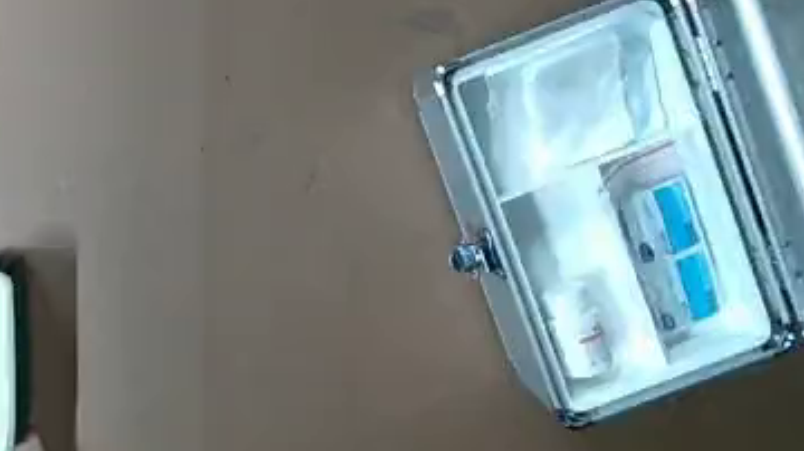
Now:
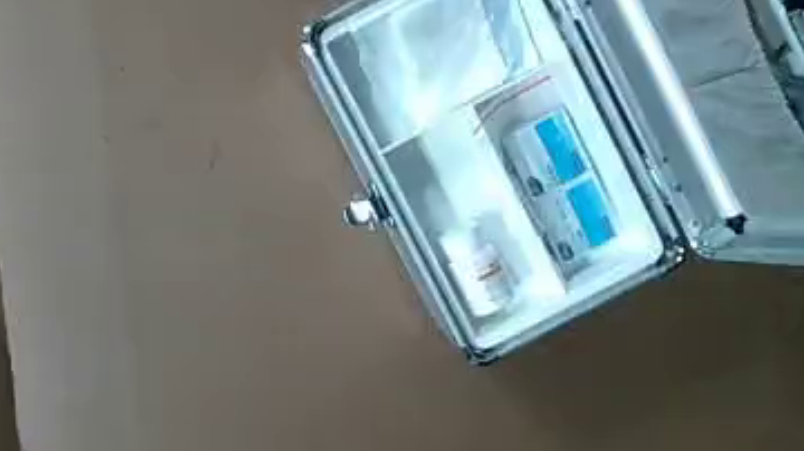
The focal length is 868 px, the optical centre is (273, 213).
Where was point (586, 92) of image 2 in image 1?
[712, 164]
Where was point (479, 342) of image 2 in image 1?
[573, 405]
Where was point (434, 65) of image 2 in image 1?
[560, 120]
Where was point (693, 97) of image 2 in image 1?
out of view
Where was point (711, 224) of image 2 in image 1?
out of view
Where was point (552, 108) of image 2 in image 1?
[672, 175]
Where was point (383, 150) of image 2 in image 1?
[500, 200]
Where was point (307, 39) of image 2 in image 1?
[439, 78]
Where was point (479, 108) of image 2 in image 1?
[603, 168]
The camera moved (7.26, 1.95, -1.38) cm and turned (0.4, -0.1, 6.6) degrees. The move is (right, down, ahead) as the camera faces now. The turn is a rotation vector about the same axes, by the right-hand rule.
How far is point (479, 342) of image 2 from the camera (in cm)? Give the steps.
Match in image 1: (573, 405)
Lens distortion: small
Without the rotation = (573, 405) rotated by (-0.4, 0.1, -6.6) degrees = (596, 376)
Parallax in x = 596 − 479 = 117 px
Pixels from centre = 596 − 273 = 323 px
Depth = (focal length × move right − pixels from centre × move ahead) ÷ parallax = (868 × 7.26 − 323 × (-1.38)) ÷ 117 = (6301.68 − (-445.74)) ÷ 117 = 6747.42 ÷ 117 = 57.7 cm
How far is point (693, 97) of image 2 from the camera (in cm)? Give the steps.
Match in image 1: out of view, so can't triangulate
Depth by eye ≈ 52.5 cm
